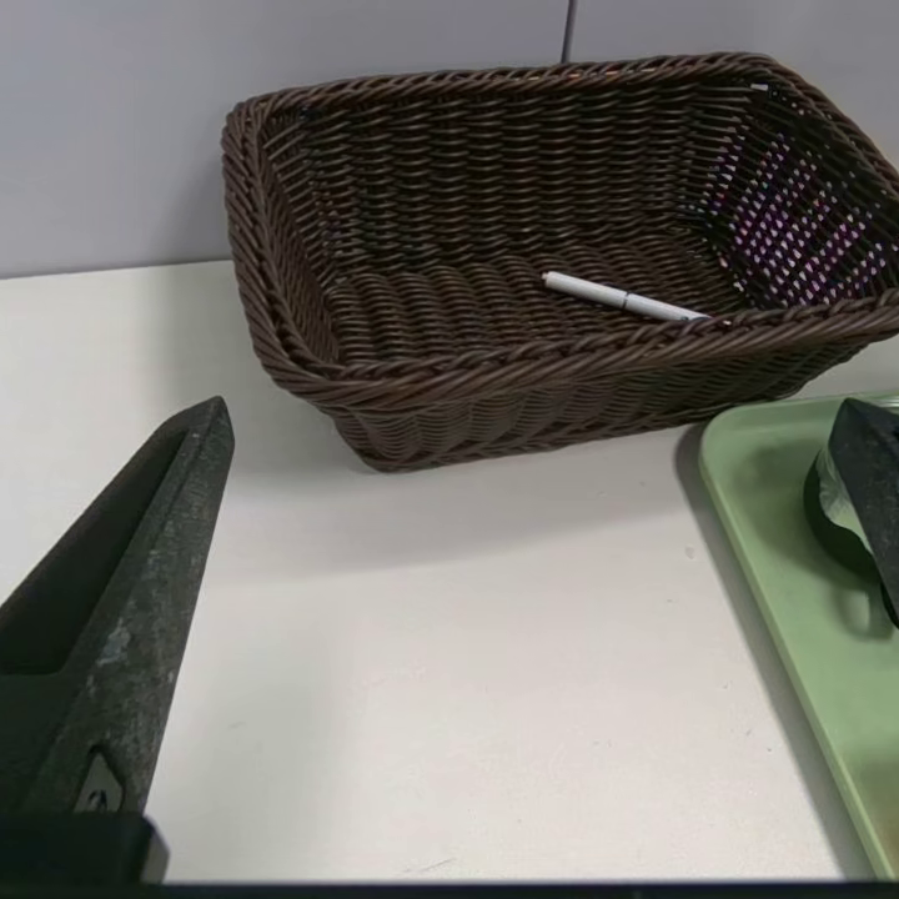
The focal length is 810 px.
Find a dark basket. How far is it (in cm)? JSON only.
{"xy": [292, 314], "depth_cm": 32.4}
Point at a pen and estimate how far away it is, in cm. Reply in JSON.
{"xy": [622, 297], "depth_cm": 43.8}
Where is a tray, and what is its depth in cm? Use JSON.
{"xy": [790, 601], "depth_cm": 34.2}
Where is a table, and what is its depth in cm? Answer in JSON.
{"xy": [501, 633], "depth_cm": 33.3}
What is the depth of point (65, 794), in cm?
6.7
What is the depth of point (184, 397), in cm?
40.4
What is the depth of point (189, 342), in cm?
42.7
